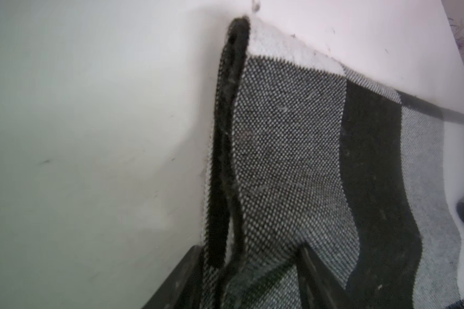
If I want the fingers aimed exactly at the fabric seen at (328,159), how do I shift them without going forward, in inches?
1.8 to the right; 1.3 up
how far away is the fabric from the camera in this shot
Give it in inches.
4.5
